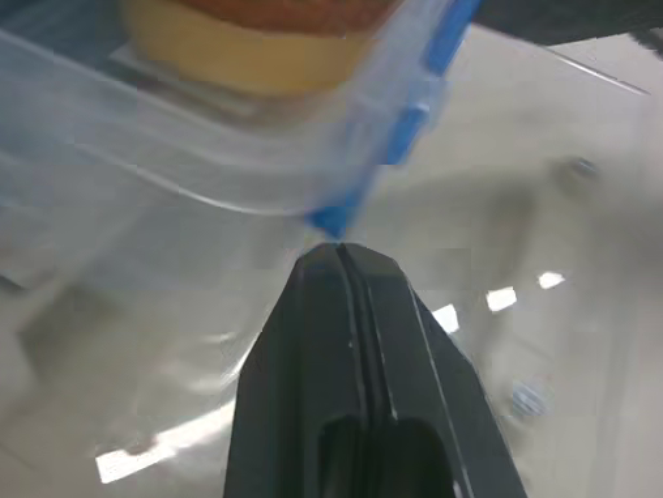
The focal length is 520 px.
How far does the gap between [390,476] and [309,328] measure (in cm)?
2.0

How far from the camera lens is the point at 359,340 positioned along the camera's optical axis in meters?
0.07

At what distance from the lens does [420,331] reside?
6.9 cm

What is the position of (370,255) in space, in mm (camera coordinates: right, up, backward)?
(6, -1, -82)

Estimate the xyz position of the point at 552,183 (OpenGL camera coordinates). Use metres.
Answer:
(0.089, 0.027, -0.211)

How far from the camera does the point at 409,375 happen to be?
63mm

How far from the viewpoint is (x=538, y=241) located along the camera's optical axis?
0.20 m

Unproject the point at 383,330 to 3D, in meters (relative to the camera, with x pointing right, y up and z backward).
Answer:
(0.007, -0.011, -0.068)

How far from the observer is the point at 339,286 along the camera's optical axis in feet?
0.24

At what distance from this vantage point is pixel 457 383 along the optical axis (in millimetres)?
65

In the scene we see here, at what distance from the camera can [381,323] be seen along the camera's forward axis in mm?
69

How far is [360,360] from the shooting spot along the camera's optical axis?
2.51 inches

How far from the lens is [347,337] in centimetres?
6.6
